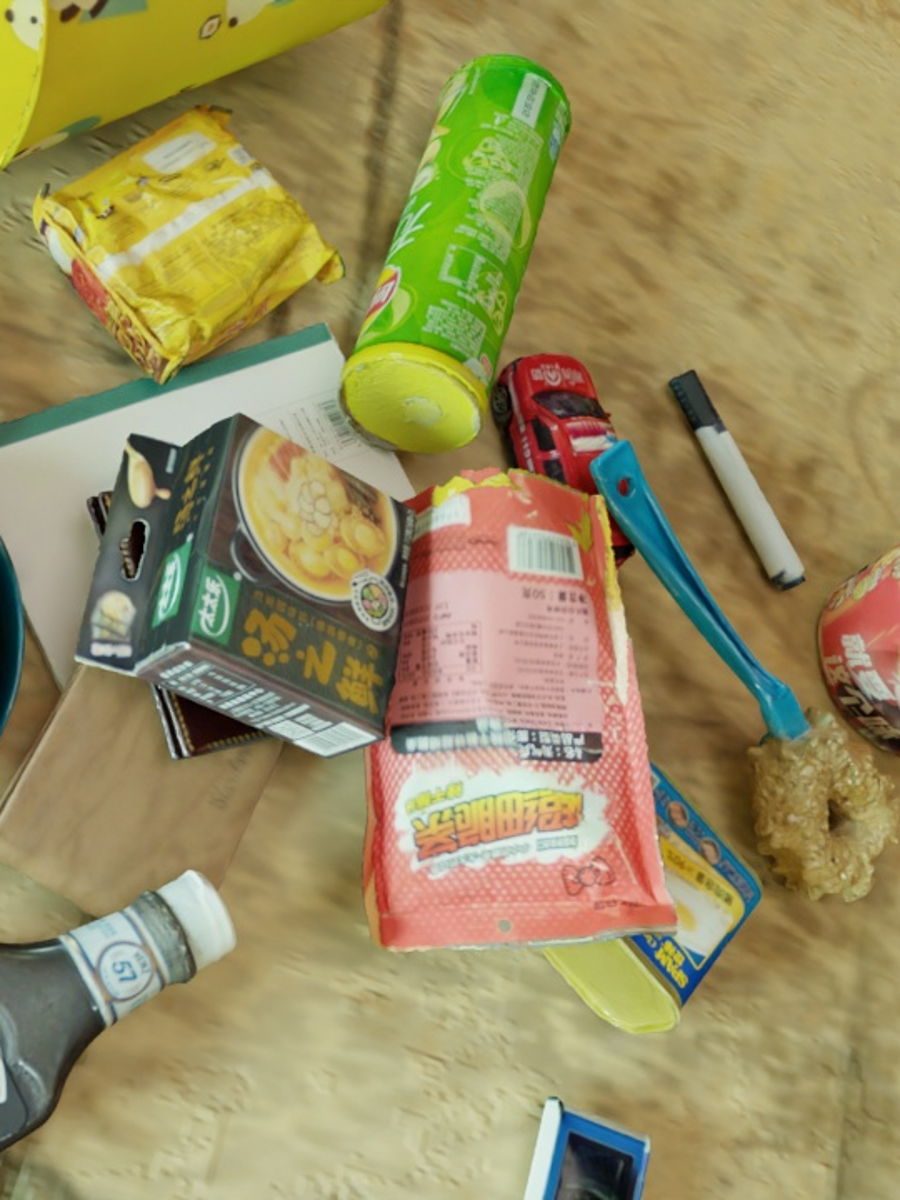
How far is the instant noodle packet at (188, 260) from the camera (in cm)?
73.2
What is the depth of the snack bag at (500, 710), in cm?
66.7
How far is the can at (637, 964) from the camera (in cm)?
69.9
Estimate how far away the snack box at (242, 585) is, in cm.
64.3
